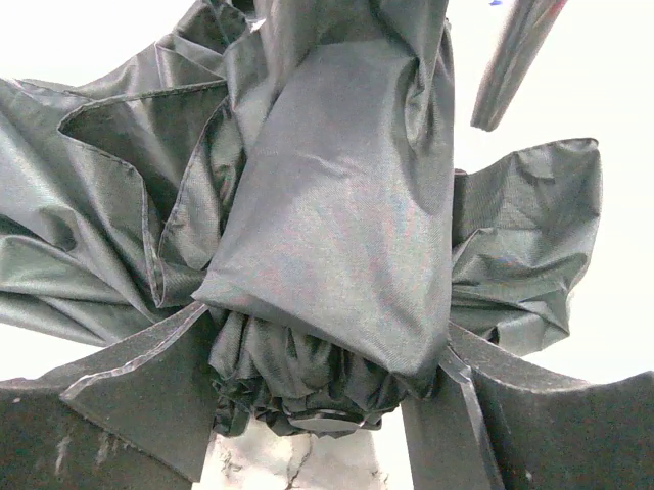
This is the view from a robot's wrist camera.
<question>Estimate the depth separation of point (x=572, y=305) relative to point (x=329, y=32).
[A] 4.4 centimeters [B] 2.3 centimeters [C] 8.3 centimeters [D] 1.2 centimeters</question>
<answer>C</answer>
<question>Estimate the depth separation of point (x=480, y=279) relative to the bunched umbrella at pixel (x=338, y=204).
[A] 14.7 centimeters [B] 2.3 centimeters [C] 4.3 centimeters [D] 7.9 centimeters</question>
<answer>C</answer>
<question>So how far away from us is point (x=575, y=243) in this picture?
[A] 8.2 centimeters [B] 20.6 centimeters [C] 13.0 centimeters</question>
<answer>C</answer>
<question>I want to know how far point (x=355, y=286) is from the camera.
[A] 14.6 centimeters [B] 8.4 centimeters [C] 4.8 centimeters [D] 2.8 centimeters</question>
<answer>B</answer>
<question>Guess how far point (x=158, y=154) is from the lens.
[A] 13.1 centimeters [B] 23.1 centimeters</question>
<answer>A</answer>
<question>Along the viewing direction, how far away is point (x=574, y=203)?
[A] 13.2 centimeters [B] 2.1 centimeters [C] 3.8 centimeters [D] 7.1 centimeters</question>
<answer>A</answer>
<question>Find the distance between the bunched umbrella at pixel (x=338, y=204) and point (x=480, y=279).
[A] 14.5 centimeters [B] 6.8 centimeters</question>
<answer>B</answer>
